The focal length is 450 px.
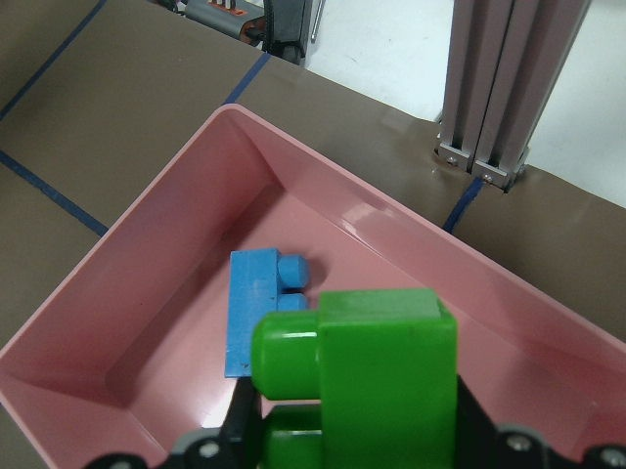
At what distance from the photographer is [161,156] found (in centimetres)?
44.9

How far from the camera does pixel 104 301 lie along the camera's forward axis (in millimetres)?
331

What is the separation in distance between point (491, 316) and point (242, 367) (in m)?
0.174

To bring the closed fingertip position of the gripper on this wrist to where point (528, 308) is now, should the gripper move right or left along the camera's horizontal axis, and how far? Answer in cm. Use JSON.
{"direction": "right", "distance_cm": 10.7}

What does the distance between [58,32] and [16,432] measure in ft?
1.469

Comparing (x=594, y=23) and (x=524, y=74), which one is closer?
(x=524, y=74)

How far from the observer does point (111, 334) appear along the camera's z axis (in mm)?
356

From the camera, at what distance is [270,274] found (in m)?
0.342

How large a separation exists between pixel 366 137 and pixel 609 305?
0.756 ft

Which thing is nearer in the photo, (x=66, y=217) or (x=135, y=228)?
(x=135, y=228)

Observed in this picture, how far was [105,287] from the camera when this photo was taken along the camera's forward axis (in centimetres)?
32.5

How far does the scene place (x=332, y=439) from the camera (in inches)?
5.17

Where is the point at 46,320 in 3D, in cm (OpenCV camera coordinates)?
(-17.6, 5.7, 29.8)

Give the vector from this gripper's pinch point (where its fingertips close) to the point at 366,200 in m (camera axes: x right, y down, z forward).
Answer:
(0.021, -0.079, 0.130)

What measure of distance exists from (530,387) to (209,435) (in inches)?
10.51

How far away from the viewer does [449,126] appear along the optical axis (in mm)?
336

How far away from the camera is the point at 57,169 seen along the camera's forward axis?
47.2cm

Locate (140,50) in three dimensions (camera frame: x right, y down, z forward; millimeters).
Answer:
(-195, -206, 506)

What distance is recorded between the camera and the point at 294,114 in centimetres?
43.3

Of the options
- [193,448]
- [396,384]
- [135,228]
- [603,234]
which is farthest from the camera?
[603,234]

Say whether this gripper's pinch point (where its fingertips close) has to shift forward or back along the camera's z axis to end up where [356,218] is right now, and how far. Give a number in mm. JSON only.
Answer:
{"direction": "forward", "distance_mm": 173}

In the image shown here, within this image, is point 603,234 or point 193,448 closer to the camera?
point 193,448

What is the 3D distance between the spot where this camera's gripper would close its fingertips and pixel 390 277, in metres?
0.203

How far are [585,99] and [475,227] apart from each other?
0.211m

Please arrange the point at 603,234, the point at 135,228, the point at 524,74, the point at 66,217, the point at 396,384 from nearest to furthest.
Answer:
the point at 396,384
the point at 524,74
the point at 135,228
the point at 603,234
the point at 66,217

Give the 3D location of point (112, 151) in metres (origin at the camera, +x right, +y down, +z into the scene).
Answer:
(-0.206, -0.085, 0.465)

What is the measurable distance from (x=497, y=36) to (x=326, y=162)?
4.61 inches
